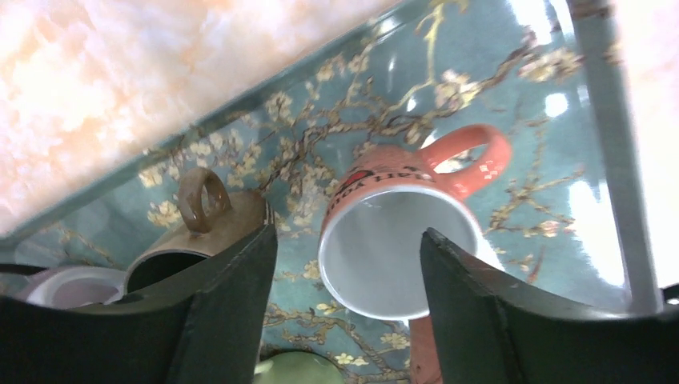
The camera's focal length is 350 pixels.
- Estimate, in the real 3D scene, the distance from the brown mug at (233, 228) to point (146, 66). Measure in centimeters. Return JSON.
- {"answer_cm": 11.6}
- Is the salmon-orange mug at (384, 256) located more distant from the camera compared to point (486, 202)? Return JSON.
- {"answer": false}
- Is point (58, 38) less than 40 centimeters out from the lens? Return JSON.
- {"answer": true}
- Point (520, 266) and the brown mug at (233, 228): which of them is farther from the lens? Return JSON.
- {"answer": "point (520, 266)"}
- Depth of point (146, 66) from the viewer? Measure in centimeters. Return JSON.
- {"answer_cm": 20.4}
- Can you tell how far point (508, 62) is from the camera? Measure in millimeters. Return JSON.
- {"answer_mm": 192}
